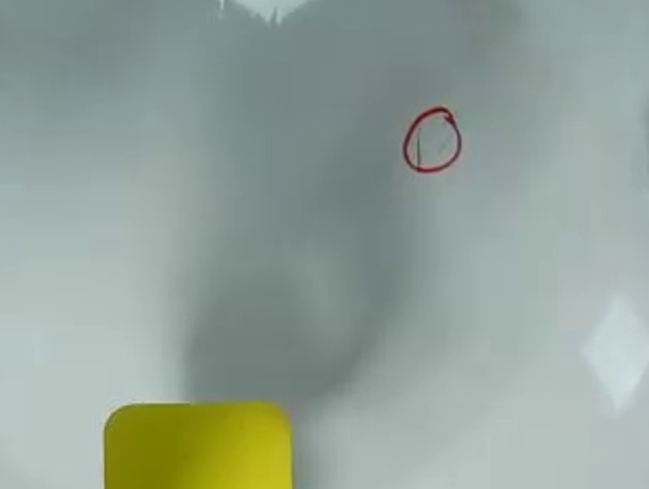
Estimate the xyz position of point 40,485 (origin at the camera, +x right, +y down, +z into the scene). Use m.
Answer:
(-0.126, 0.108, 0.146)

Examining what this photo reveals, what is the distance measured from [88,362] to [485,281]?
0.18 metres

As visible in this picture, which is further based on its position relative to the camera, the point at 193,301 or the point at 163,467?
the point at 193,301

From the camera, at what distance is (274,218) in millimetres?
186

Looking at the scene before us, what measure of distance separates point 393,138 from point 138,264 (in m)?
0.13

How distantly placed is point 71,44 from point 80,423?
0.635ft

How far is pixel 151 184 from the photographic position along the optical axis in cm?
18.1

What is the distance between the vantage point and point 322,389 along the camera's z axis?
0.18m

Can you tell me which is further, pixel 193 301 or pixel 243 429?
pixel 193 301

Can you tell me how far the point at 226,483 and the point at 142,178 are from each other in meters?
0.14

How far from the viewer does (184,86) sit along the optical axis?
192 millimetres

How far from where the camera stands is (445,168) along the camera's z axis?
20.3 centimetres

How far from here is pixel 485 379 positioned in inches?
7.40

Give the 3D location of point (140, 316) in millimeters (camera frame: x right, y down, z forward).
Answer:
(-76, 29, 170)

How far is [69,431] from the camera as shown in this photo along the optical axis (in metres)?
0.15

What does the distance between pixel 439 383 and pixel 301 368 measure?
0.205ft

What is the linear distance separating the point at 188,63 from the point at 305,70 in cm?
5.5

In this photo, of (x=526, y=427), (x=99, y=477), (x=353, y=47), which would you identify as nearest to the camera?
(x=99, y=477)

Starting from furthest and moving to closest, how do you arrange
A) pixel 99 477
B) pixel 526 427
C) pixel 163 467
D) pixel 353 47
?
pixel 353 47 → pixel 526 427 → pixel 99 477 → pixel 163 467

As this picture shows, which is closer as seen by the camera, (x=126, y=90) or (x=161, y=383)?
(x=161, y=383)

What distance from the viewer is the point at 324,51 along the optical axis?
206mm

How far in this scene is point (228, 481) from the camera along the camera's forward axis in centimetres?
9.0

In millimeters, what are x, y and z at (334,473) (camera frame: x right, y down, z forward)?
(8, 95, 170)
